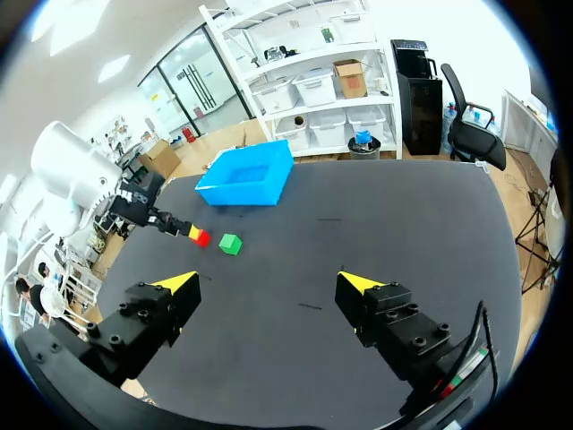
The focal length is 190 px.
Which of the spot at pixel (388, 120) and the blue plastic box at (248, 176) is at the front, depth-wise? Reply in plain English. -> Comparing how far the spot at pixel (388, 120) and the blue plastic box at (248, 176) are from the camera, the nearer is the blue plastic box at (248, 176).
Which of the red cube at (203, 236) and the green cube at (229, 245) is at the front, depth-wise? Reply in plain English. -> Comparing how far the red cube at (203, 236) and the green cube at (229, 245) are from the camera, the nearer is the green cube.
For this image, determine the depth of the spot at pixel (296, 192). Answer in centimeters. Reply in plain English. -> The z-distance from the camera to the spot at pixel (296, 192) is 42.2cm.
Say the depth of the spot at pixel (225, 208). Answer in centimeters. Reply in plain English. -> The camera is separated from the spot at pixel (225, 208) by 48.4cm.
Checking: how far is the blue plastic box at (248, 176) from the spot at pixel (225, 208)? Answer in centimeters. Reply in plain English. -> In the real scene, the blue plastic box at (248, 176) and the spot at pixel (225, 208) are separated by 12.2cm, point to point.
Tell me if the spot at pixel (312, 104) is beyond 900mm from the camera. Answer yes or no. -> Yes
